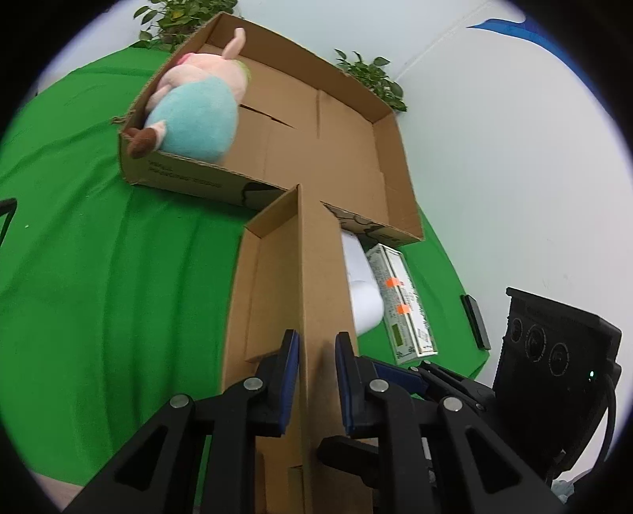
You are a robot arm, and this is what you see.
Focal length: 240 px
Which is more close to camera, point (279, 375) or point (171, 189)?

point (279, 375)

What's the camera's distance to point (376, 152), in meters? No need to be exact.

0.47

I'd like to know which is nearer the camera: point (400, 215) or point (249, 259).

point (249, 259)

